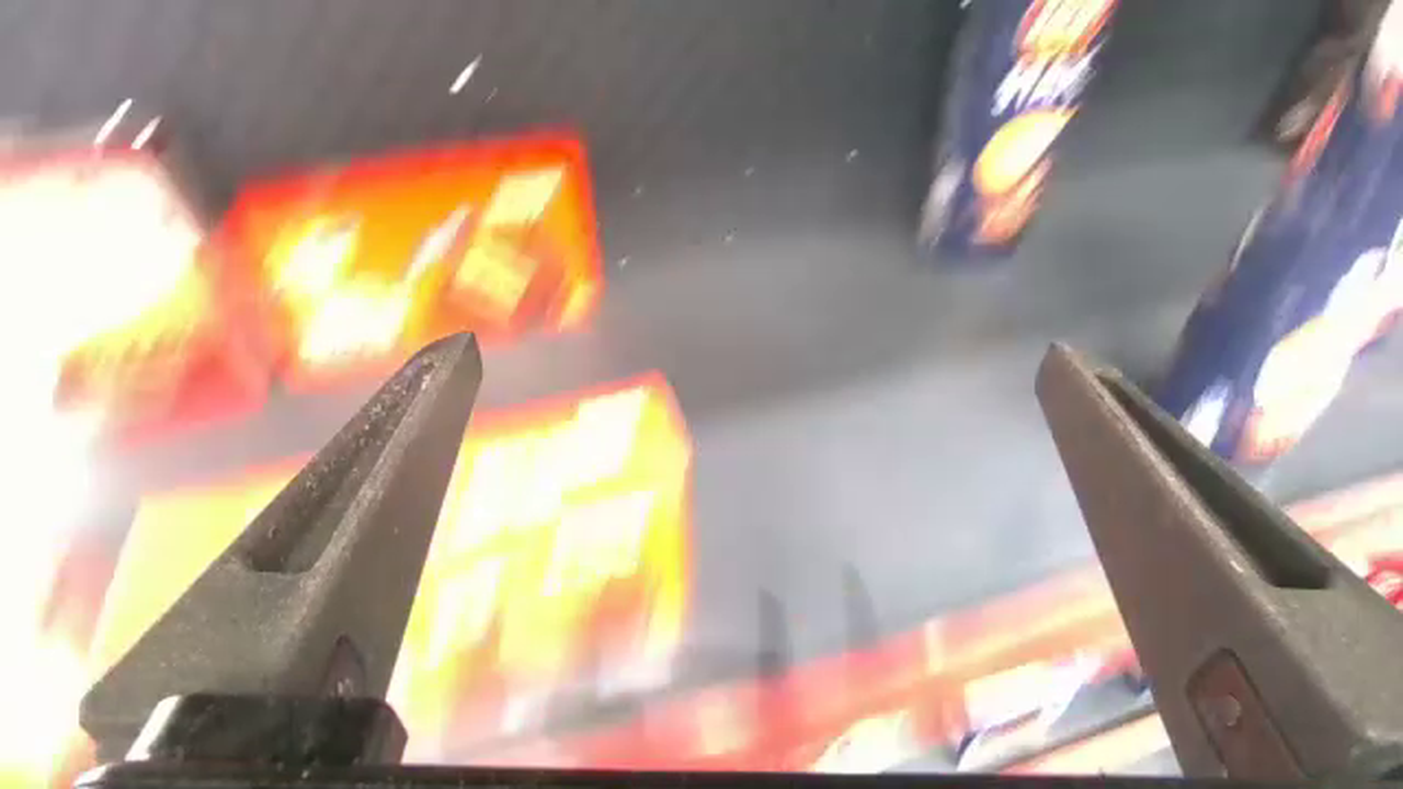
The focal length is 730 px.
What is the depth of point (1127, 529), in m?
0.09
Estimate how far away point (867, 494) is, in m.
0.35
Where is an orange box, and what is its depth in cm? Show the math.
Position in the image: (417, 244)
Edge pixels: (265, 287), (594, 221)
Size in pixels = √((594 - 265)² + (287 - 221)²) = 336 px
Real size ≈ 17.2 cm
Distance from the camera = focal length × real size / size in pixels = 730 × 17.2 / 336 = 37.4 cm
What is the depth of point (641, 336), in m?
0.42
